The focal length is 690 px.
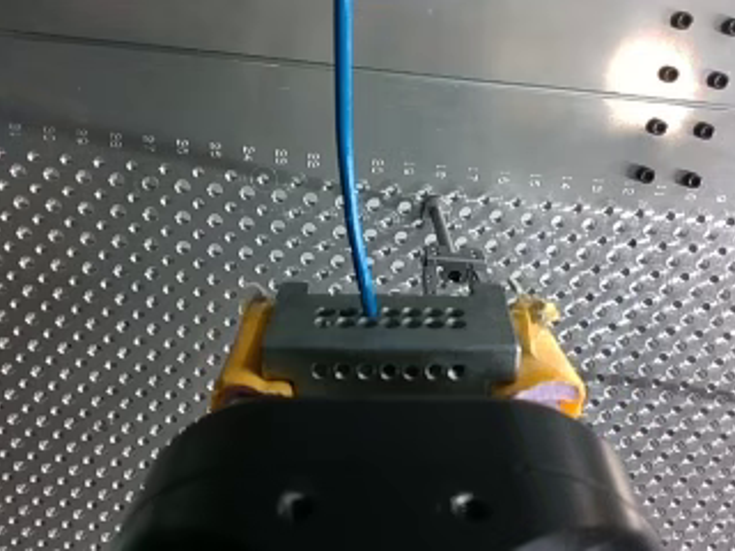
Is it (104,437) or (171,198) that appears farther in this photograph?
(104,437)

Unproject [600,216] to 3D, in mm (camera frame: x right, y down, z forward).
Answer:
(149, -38, 437)

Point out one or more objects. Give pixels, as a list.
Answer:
- grey connector block [387,345]
- cable [347,148]

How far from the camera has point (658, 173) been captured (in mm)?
427

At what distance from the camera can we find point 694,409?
49.2cm

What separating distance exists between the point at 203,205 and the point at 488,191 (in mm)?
181

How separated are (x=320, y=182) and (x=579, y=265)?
178 mm

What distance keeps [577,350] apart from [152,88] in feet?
1.065

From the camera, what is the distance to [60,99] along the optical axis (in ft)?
1.363

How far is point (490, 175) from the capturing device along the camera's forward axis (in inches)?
16.88

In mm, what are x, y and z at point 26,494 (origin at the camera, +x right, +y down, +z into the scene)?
(-257, 165, 527)

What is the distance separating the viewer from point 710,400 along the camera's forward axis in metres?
0.489

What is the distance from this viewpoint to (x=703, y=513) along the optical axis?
1.731 ft

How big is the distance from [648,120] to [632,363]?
0.169 metres

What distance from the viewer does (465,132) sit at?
16.50 inches

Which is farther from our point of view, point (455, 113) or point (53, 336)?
point (53, 336)

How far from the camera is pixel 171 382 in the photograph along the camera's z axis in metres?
0.488

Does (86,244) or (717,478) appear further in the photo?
(717,478)
